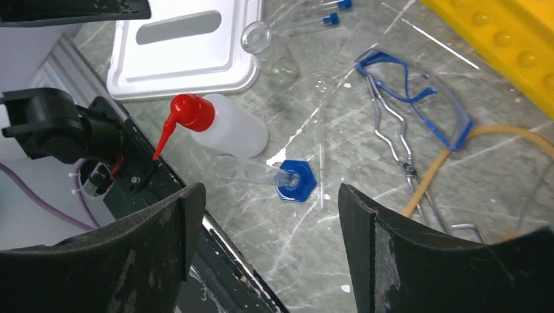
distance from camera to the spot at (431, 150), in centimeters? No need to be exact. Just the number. 31
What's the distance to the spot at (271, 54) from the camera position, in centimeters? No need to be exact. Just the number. 33
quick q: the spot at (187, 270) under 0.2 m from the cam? yes
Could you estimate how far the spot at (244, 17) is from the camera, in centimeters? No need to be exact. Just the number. 41
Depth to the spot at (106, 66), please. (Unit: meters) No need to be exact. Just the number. 0.52
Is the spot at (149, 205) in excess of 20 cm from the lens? yes
